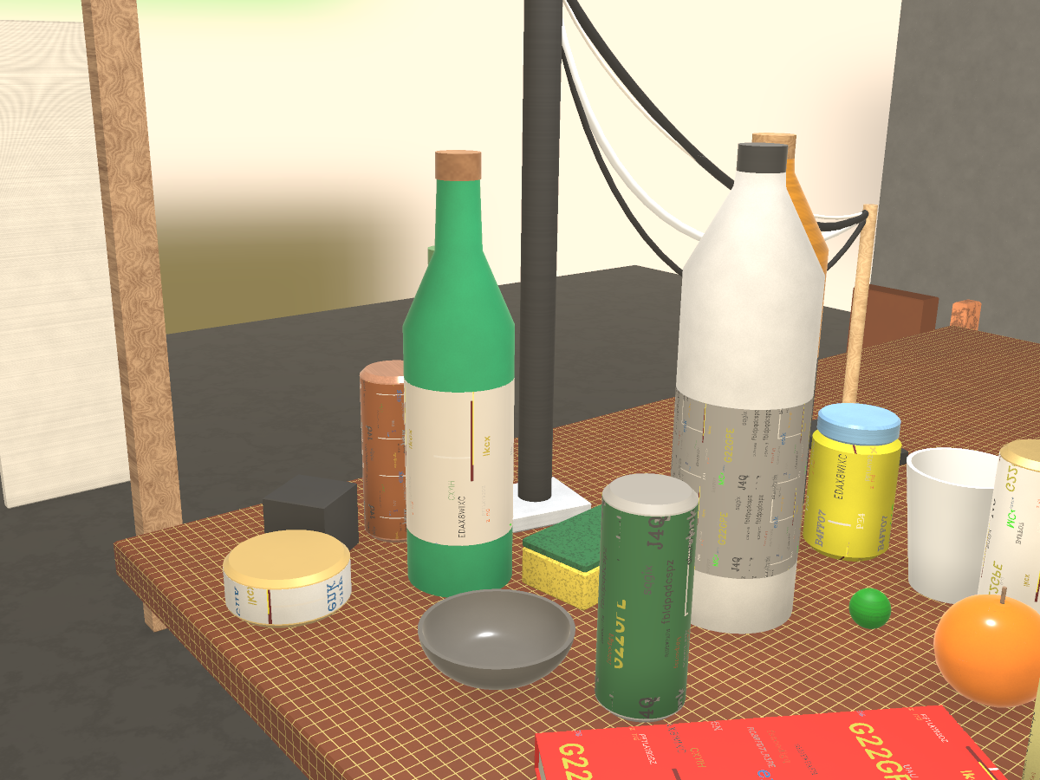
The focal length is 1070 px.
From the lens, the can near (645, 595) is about 58.1 cm away.
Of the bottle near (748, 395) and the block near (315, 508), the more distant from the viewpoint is the block.
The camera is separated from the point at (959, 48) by 350.7 cm.
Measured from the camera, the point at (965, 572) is 73.5 cm away.
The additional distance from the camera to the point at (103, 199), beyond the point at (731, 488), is 154.7 cm.
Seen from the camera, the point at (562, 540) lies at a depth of 75.5 cm.
